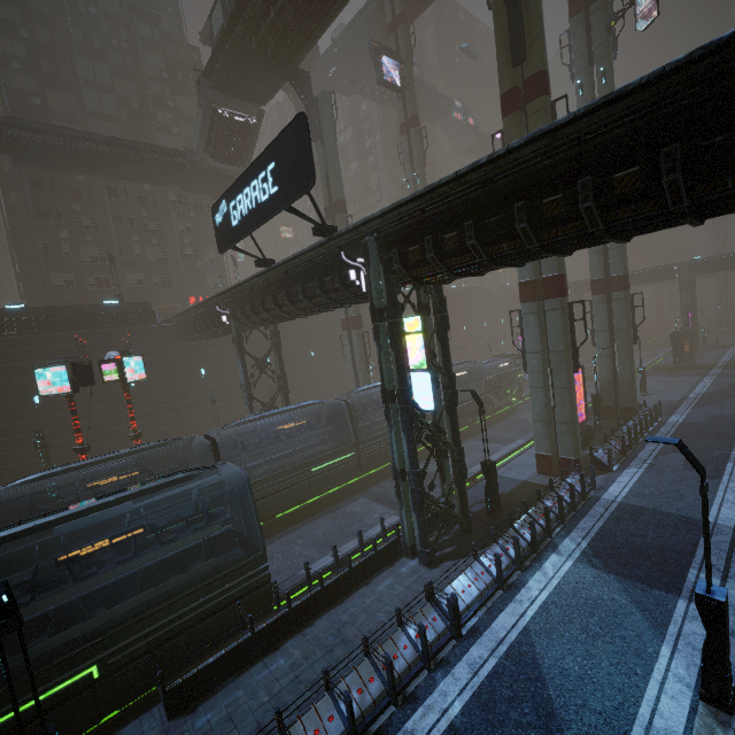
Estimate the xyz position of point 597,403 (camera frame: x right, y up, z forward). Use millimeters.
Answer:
(15272, -2399, 24375)

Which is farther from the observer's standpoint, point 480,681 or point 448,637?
point 448,637

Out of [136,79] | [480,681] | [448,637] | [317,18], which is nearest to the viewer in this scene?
[480,681]

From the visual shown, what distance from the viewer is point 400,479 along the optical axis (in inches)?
538

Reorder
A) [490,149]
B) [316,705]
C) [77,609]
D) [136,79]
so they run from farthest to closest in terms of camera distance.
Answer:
[490,149]
[136,79]
[77,609]
[316,705]

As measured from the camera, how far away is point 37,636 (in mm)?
10312

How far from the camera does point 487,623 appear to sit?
419 inches

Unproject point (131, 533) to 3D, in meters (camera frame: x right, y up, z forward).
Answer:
(-6.28, -4.42, 9.78)

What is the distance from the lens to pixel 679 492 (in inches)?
632

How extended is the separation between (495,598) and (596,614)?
2713mm

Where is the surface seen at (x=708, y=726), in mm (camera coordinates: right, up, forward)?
(6848, -7217, 7391)

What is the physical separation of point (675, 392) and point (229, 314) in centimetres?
3657

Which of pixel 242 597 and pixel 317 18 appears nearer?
pixel 242 597

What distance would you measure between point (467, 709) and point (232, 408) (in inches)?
1247

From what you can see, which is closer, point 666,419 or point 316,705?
point 316,705

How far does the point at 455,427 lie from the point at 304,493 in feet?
34.4

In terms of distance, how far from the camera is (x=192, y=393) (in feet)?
110

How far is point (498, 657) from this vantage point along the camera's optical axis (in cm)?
952

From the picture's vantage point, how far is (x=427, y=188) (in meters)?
9.04

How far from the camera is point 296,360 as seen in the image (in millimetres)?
40688

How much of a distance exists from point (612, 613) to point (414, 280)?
1122cm

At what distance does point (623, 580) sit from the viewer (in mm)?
11516

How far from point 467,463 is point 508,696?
678 inches
